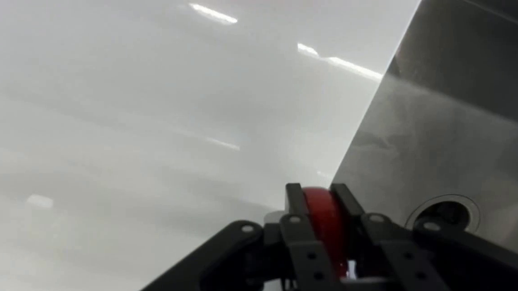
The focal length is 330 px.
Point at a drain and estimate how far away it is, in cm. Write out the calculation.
Pixel: (453, 208)
Edges: (414, 210), (479, 214)
Size in pixels = √((479 − 414)² + (214 − 210)²) = 65 px
Physical size ≈ 10.0 cm
Distance = focal length × physical size ÷ size in pixels = 330 × 10.0 ÷ 65 = 50.8 cm
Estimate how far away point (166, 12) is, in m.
0.210
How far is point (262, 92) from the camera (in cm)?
23.6
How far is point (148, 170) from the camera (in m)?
0.263
